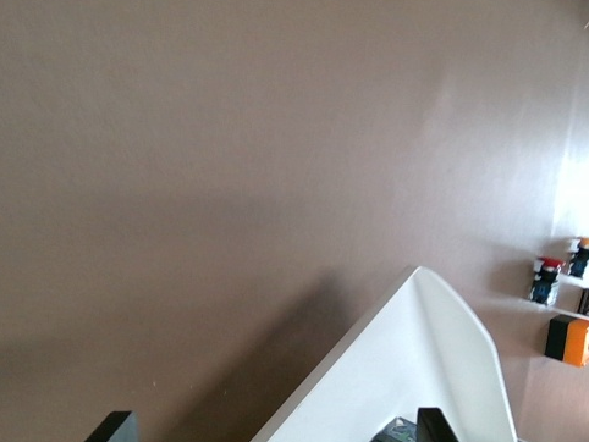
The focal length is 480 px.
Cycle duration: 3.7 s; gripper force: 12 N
Q1. Between pixel column 99, row 73 and pixel column 478, row 410, what's closest to the camera? Reply in plain English.
A1. Between pixel column 99, row 73 and pixel column 478, row 410, the one more in the foreground is pixel column 99, row 73.

Q2. Tell me whether pixel column 485, row 239 is closer to the camera than the point at pixel column 403, row 370.
A2. nope

Q3. Depth estimate for pixel column 163, row 34, please. No need to be exact. Reply in plain English.
A3. Measured from the camera, pixel column 163, row 34 is 29cm away.

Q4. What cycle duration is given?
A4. The cycle duration given is 3.7 s.

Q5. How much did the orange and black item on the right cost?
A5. Can't tell from the photo

Q6. If you stretched a string from the point at pixel column 403, row 370 straight to pixel column 485, row 239, how long would it be? No need to be exact. Reply in plain English.
A6. Going straight from the point at pixel column 403, row 370 to pixel column 485, row 239 covers 30cm.

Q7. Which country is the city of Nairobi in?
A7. Kenya

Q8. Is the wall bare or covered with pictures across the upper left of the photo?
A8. Bare

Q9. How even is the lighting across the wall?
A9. It is uneven, with a bright glare at the right and darker shadows toward the lower left.

